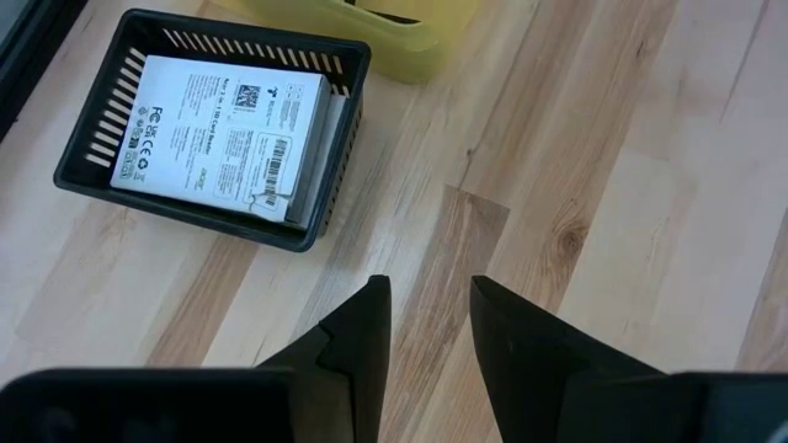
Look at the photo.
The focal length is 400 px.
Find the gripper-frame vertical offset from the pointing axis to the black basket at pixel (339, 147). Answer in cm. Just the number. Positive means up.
2.3
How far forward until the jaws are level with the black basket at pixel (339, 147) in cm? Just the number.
10.9
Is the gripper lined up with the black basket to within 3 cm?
Nope.
